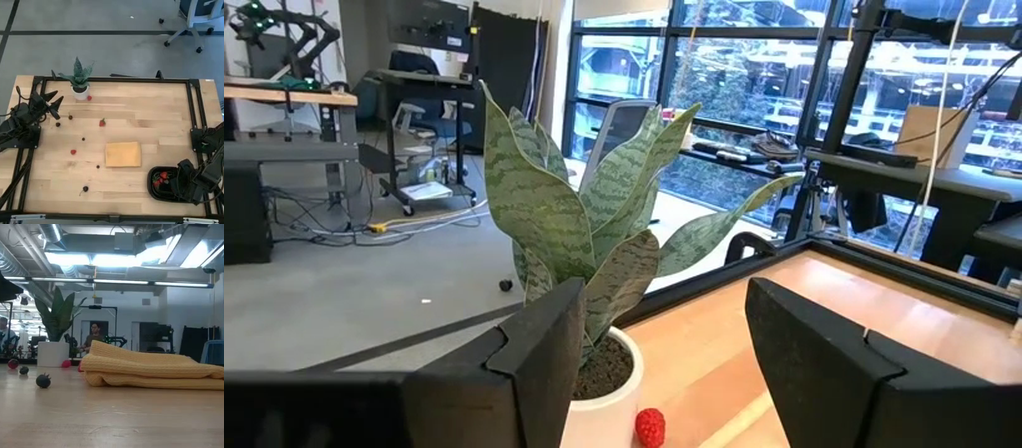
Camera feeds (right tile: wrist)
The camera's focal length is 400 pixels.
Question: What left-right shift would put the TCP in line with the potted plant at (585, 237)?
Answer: Left by 3 cm.

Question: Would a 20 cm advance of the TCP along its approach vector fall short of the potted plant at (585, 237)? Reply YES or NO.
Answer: NO.

